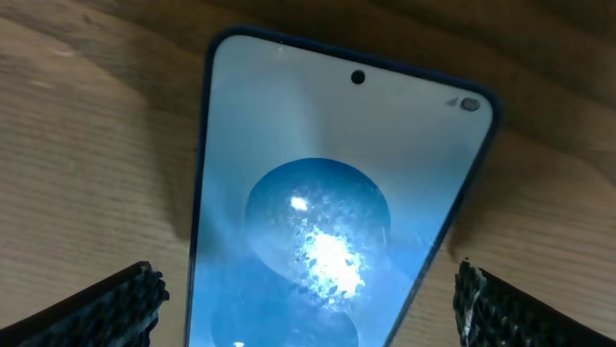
Operator: how far away is point (281, 276) from the camera in this shot
Answer in a sentence.
Robot: The picture puts point (281, 276) at a depth of 103 millimetres.
Operator: Identify whichever of point (475, 36) and point (13, 194) lies farther from the camera. Answer in a sentence.
Robot: When point (475, 36) and point (13, 194) are compared by camera distance, the farther is point (13, 194).
Operator: How far off is point (452, 174) from the phone near (327, 193)? Answer in a sentence.
Robot: The straight-line distance between the phone near (327, 193) and point (452, 174) is 35 millimetres.
Operator: Let me know the depth of point (242, 223). Answer in a sentence.
Robot: Point (242, 223) lies at roughly 97 millimetres from the camera.
